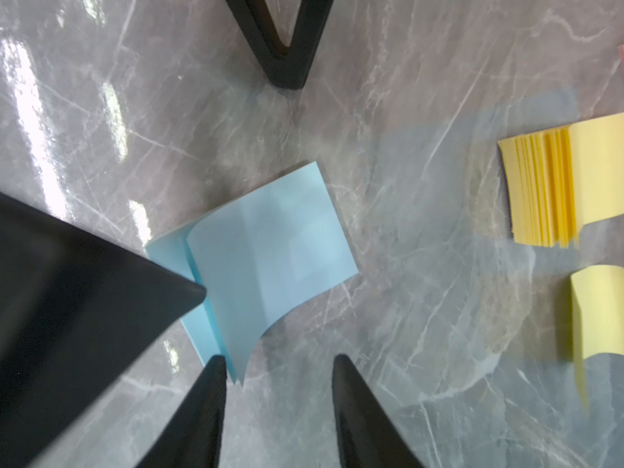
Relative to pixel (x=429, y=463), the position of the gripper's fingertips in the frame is higher.
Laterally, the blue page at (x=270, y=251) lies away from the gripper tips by 5 millimeters to the left.
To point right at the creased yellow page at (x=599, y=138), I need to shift 170 millimeters to the right and 50 millimeters up.
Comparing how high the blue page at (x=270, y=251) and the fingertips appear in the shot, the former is higher.
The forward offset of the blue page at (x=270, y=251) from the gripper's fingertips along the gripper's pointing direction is 40 millimeters.
